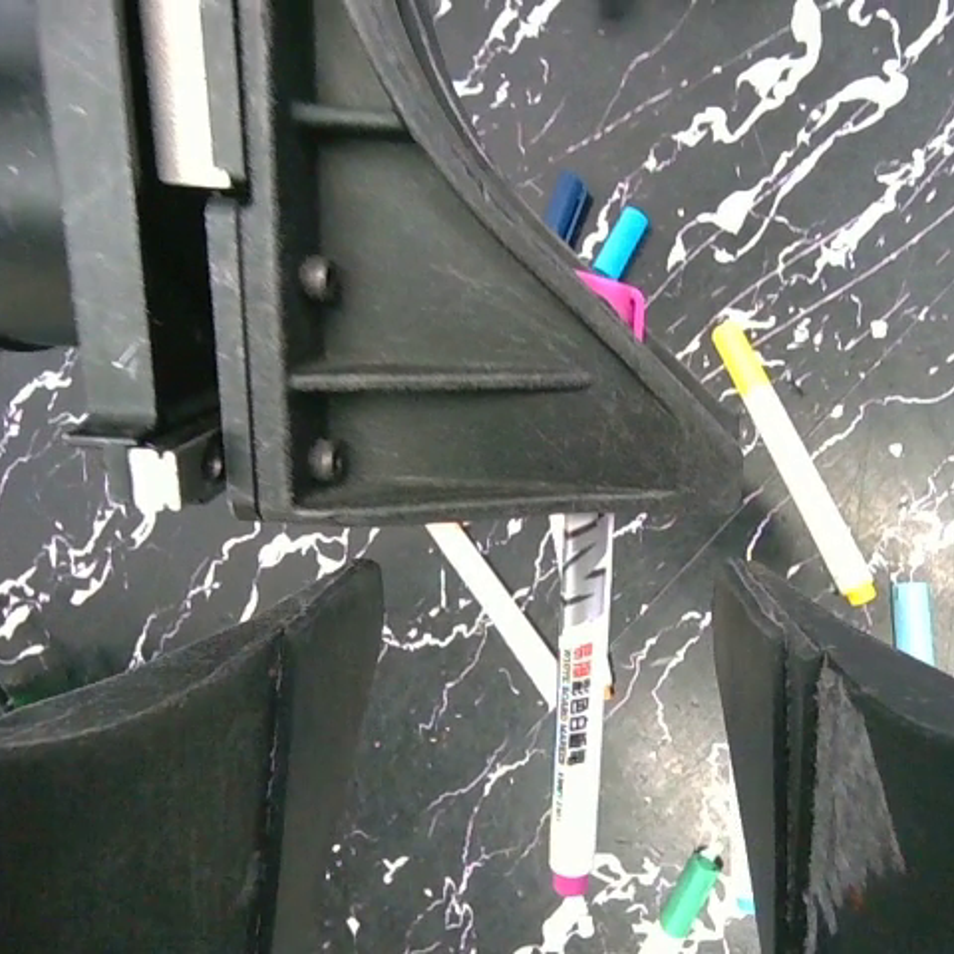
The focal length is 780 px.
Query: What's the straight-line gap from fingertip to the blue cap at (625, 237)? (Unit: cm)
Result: 22.6 cm
